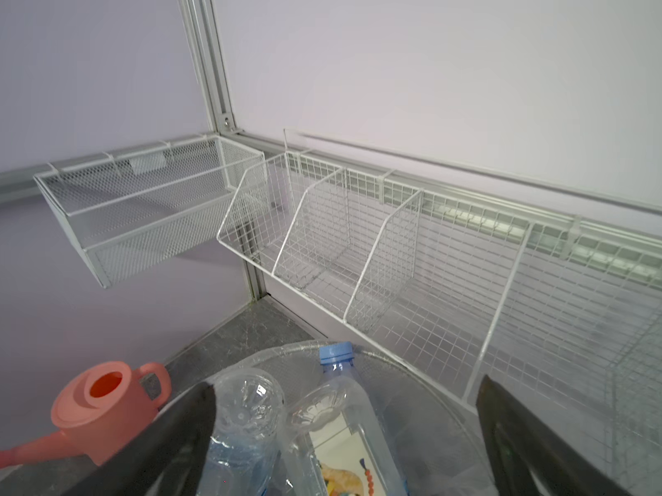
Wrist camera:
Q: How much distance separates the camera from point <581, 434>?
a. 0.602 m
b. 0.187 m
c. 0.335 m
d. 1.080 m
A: c
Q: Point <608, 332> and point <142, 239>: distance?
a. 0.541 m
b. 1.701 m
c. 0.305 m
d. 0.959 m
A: a
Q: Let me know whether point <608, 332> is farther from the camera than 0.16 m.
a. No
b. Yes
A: b
